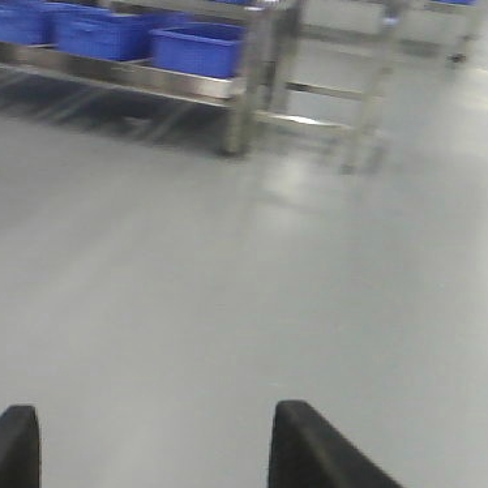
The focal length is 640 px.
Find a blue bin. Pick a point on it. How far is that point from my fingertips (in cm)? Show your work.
Where the fingertips would meet: at (159, 444), depth ~ 12.0 cm
Blue bin: at (195, 48), depth ~ 267.3 cm
Ahead = object depth - fingertip depth = 267.3 - 12.0 = 255.3 cm
Right of the fingertips ~ 15.4 cm
Down from the fingertips ~ -100.3 cm
Total distance = sqrt(ahead**2 + right**2 + down**2) = sqrt(255.3**2 + 15.4**2 + (-100.3)**2) = 274.7 cm
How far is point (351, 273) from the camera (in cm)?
214.8
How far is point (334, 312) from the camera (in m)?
1.952
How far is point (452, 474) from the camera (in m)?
1.441
